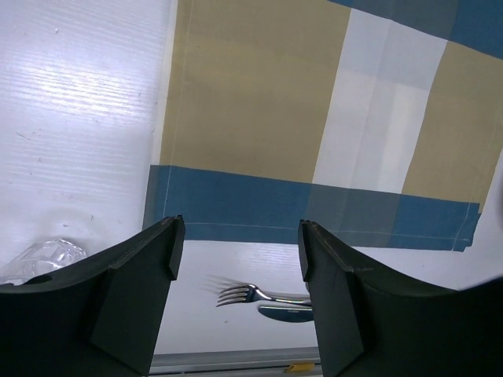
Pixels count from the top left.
Prompt: Does the knife at (291, 314) have to be shifted right or left in the frame to come in line with the gripper?
Response: left

Prompt: Would a 10 centimetres advance along the gripper axis move the fingertips beyond the level of the fork at (247, 292)? Yes or no?
Response: yes

Prompt: Given the location of the fork at (247, 292), what camera-frame translation (left/right, up/down, forward/back) would bring the knife at (291, 314) to it? Use centimetres. A rough figure will do.
Response: left 6 centimetres, up 4 centimetres, back 3 centimetres

